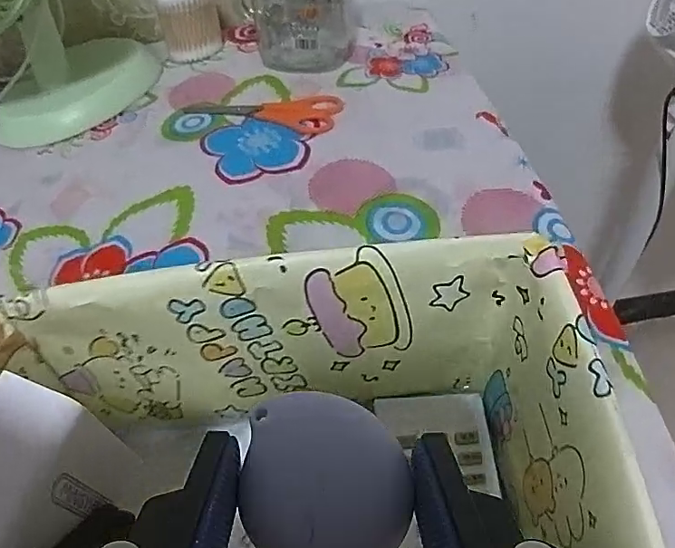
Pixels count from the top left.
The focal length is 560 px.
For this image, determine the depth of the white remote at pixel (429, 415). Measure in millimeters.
207 millimeters
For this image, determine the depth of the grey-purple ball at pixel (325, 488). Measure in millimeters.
107 millimeters
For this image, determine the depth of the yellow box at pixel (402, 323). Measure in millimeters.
187 millimeters
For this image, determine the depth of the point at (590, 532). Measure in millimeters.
126 millimeters
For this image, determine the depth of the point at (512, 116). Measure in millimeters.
674 millimeters
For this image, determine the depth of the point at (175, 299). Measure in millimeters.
170 millimeters
